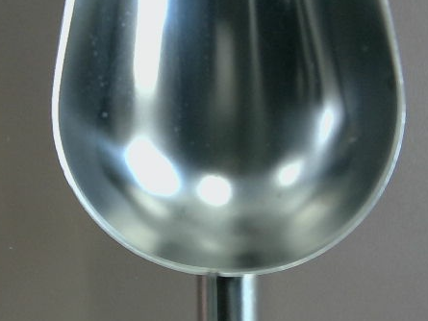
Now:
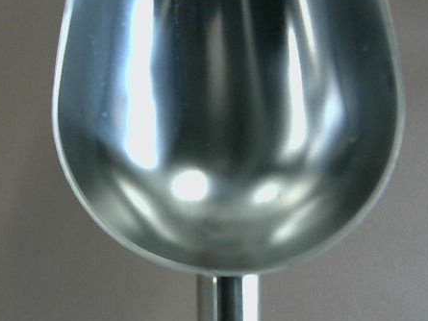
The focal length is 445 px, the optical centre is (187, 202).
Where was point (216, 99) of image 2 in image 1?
moved
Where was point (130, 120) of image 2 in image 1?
moved
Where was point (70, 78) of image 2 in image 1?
moved
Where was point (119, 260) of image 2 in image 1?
hidden
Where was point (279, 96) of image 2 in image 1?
moved
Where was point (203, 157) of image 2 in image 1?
moved
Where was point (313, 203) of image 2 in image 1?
moved
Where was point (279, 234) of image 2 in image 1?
moved
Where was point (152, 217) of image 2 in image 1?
moved
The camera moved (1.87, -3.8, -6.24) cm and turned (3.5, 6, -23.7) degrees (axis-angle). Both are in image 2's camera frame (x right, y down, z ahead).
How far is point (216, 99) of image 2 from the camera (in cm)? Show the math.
Match in image 1: it moved, so can't triangulate
Depth ≈ 11.6 cm
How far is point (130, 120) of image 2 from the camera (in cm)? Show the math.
Match in image 1: it moved, so can't triangulate
Depth ≈ 11.7 cm
